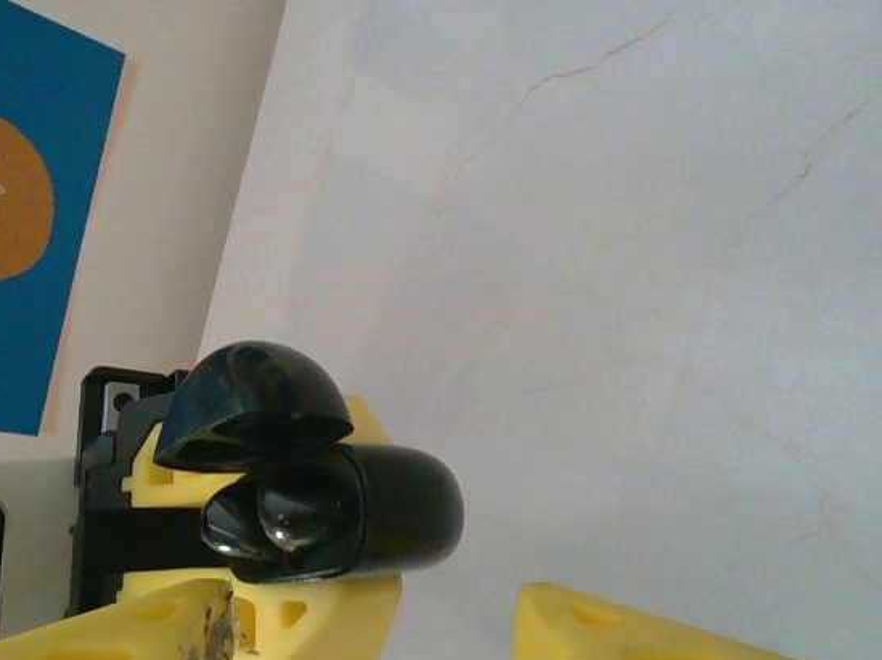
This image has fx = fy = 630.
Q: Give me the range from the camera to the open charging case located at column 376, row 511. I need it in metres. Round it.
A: 0.09 m
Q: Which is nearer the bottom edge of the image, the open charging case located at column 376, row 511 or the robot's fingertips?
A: the robot's fingertips
